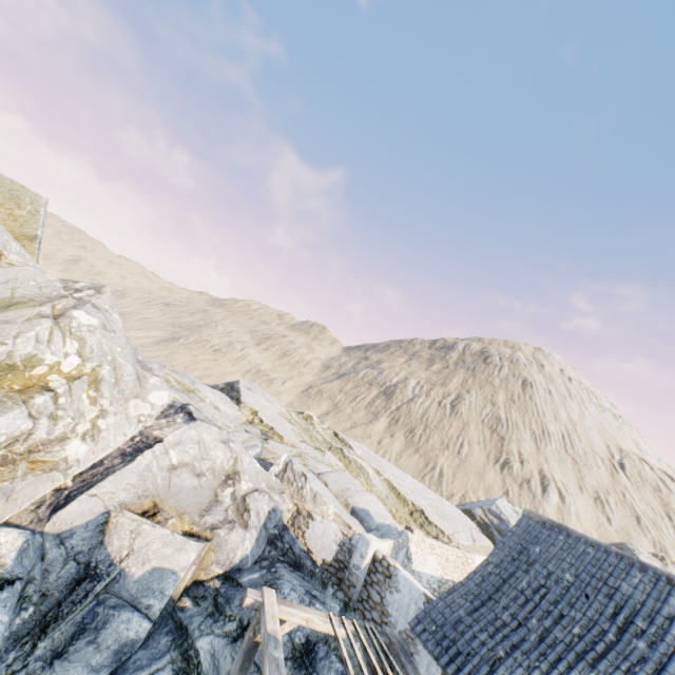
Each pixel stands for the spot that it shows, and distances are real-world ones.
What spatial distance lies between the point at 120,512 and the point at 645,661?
10978 millimetres

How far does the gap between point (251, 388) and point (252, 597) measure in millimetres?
18603

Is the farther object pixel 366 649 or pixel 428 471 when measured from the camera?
pixel 428 471

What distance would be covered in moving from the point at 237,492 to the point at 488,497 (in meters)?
48.6

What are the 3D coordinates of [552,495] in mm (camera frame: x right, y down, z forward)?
(31817, 23374, 50031)

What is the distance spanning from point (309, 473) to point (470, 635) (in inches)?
385

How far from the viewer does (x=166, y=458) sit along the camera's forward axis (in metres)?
10.5

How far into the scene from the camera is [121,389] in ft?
34.1

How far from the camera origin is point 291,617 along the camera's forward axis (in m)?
6.40

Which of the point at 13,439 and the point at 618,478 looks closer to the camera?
the point at 13,439

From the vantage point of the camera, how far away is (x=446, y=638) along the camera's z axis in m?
6.30

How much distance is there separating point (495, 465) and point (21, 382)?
60.7 metres

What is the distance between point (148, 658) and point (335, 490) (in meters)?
10.5

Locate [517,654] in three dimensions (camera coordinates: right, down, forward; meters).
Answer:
(3.05, 5.37, 5.72)

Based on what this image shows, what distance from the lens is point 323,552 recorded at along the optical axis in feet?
41.8

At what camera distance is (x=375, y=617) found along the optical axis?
35.8ft

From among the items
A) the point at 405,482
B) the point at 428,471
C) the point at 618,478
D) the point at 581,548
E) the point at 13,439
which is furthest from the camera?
the point at 618,478

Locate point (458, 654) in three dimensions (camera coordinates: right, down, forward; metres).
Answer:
(2.16, 5.67, 6.04)

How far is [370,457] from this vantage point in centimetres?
2456

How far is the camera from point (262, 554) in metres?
10.6

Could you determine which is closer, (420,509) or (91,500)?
(91,500)

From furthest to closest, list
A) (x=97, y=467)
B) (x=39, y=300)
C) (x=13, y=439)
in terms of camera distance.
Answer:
(x=39, y=300) → (x=97, y=467) → (x=13, y=439)

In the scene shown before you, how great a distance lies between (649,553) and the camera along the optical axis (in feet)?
105
